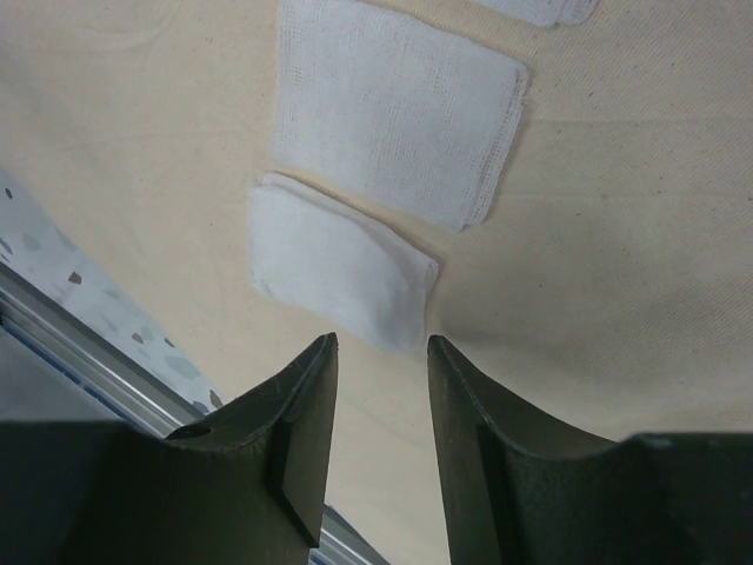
How far is the white gauze square near <395, 106> beyond where the jaws currently end, along the gripper axis? A rough figure will do. -> around 33 mm
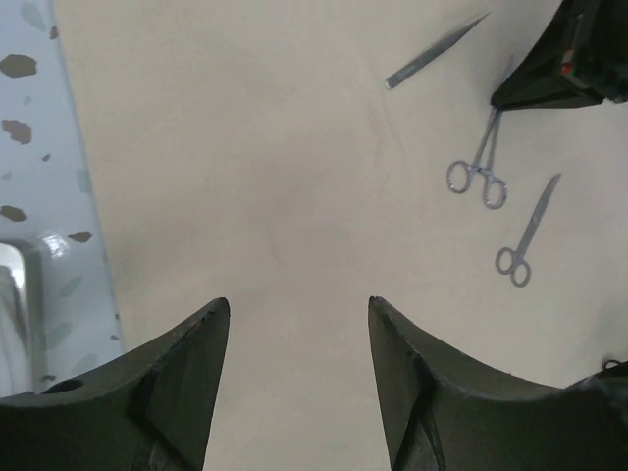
How far is the thin steel scissor-handled instrument near <517, 262> beyond where the jaws currently end, along the gripper axis? A rough figure will do. -> around 170 mm
